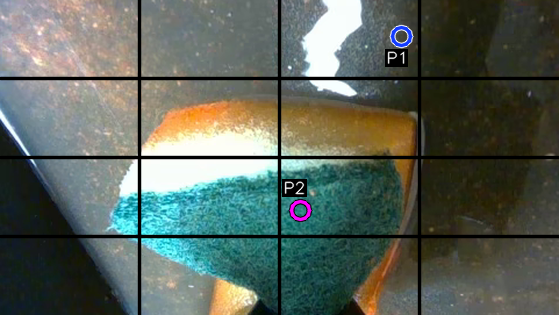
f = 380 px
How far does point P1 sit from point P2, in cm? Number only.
3.7
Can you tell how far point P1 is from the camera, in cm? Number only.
6.9
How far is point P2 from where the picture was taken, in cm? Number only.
6.8
